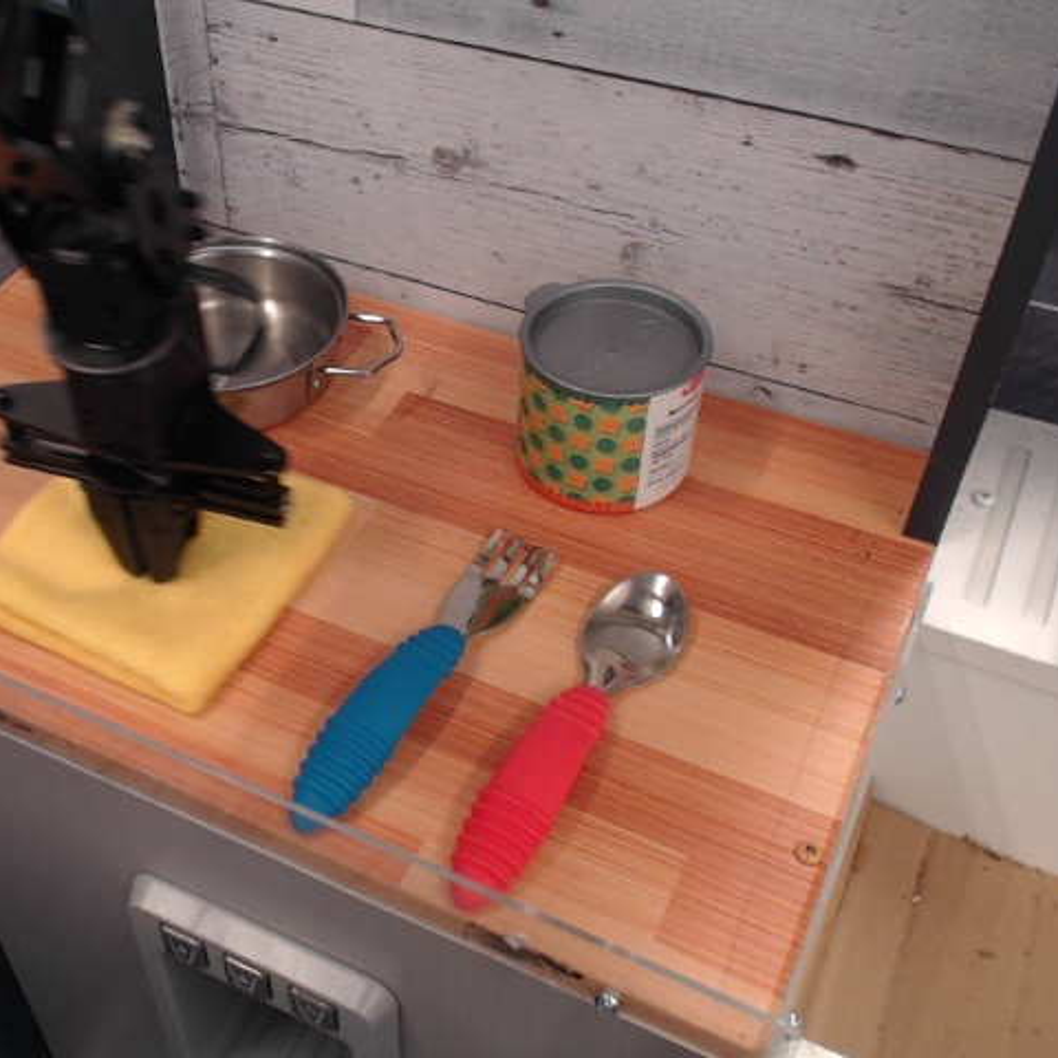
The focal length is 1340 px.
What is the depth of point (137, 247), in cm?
37.5
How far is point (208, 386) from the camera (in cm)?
44.4
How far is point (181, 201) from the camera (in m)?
0.384
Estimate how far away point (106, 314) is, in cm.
38.2
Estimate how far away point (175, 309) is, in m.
0.410
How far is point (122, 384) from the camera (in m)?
0.401
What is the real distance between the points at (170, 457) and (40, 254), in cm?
8.0
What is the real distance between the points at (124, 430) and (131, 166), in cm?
10.0
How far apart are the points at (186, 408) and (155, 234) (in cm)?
8.2
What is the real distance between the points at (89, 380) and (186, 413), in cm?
4.0
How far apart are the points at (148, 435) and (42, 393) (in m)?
0.051
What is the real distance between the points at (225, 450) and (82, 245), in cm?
8.5
